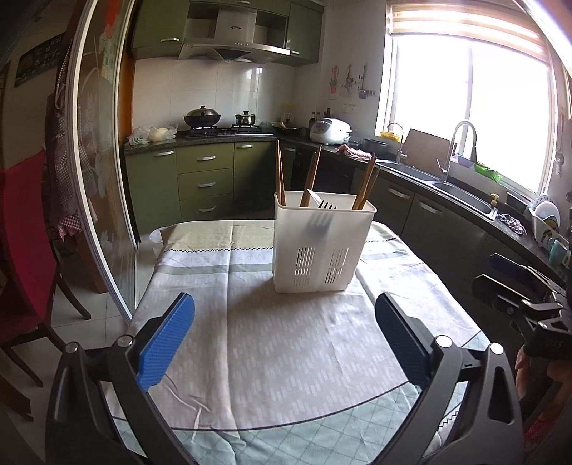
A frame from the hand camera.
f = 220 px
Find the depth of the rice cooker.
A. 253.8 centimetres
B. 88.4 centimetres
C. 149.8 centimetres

C

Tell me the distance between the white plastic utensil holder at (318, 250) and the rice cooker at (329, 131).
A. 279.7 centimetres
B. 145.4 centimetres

B

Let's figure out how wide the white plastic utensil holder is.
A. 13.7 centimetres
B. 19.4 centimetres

A

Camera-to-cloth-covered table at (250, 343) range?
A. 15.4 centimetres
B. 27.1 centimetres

B

